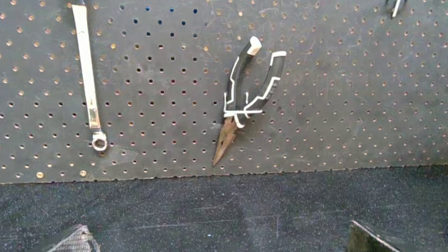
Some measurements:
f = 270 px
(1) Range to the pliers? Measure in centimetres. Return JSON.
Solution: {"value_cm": 34.1}
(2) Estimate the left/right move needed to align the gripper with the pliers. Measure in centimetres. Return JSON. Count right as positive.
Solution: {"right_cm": 2.5}
